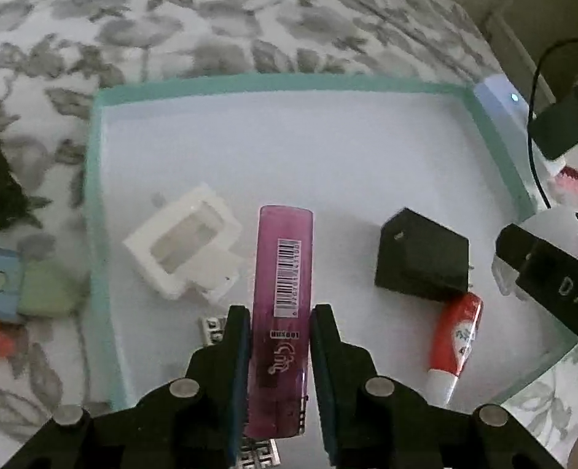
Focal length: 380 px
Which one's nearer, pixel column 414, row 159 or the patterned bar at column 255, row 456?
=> the patterned bar at column 255, row 456
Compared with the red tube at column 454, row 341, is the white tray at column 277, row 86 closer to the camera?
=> no
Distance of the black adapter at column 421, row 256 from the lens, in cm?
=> approximately 20.3 centimetres
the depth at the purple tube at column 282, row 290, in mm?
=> approximately 119 millimetres
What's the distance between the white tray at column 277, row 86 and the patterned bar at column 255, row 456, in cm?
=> approximately 22.0 centimetres
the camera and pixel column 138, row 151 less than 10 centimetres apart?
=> no
